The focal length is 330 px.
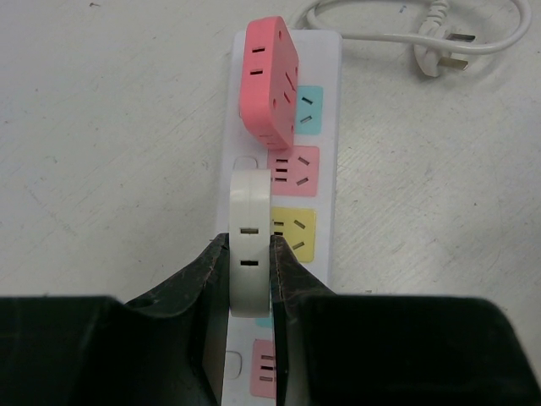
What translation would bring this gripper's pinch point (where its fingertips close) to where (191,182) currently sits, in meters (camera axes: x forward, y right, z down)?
(0.108, -0.051, -0.035)

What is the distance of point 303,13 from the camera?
10.41 inches

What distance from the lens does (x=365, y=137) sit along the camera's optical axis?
0.810ft

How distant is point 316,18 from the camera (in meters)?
0.259

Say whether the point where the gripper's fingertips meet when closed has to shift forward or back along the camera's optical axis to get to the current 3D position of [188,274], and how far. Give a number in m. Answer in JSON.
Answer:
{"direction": "back", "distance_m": 0.052}

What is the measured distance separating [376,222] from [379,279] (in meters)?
0.040

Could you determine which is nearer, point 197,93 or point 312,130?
point 312,130

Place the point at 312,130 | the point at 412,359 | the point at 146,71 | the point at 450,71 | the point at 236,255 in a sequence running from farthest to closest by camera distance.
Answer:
the point at 146,71
the point at 450,71
the point at 312,130
the point at 236,255
the point at 412,359

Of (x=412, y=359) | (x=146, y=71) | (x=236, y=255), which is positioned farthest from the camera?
(x=146, y=71)

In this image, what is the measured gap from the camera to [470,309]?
0.035 meters

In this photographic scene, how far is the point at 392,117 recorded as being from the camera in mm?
247

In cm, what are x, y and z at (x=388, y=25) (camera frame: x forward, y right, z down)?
(25.7, 9.7, -14.1)

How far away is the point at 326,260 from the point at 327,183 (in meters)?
0.050

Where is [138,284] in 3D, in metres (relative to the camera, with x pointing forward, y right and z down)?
(0.251, -0.096, 0.060)

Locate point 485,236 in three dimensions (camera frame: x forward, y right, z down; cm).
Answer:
(22.9, 15.4, 2.1)

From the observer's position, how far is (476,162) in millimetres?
236

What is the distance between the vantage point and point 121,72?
0.907 feet

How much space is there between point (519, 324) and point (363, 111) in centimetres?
18.1

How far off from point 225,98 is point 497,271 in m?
0.234

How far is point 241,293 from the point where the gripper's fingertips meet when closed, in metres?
0.027

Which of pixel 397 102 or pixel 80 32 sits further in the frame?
pixel 80 32

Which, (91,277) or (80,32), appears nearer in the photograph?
(91,277)

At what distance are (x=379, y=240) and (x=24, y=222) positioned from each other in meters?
0.281

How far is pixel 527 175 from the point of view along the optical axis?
0.757 ft

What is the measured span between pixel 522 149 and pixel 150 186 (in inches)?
10.87

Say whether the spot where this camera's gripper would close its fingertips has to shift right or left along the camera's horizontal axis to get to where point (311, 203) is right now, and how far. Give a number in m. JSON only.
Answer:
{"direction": "right", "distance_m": 0.036}

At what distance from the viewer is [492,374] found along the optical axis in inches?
1.22
